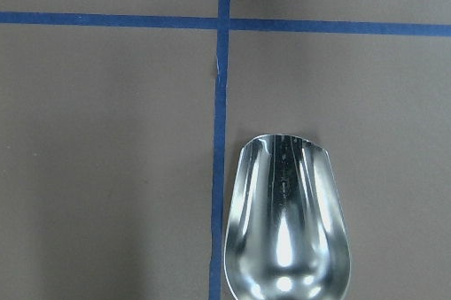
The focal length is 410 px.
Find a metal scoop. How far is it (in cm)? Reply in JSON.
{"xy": [286, 232], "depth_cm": 33.9}
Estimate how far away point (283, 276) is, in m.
0.336
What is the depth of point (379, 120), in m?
0.354
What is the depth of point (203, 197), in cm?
35.3
